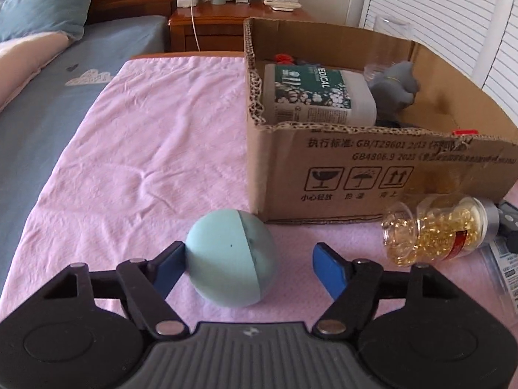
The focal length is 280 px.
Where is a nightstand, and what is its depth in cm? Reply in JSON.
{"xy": [235, 15], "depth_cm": 73.8}
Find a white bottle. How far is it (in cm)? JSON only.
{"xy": [317, 96], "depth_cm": 17.8}
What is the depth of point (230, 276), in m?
0.119
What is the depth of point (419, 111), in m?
0.260
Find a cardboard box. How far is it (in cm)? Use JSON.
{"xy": [394, 170], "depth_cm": 14.2}
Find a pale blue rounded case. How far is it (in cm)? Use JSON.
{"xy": [231, 259], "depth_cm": 12.1}
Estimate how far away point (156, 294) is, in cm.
7.5
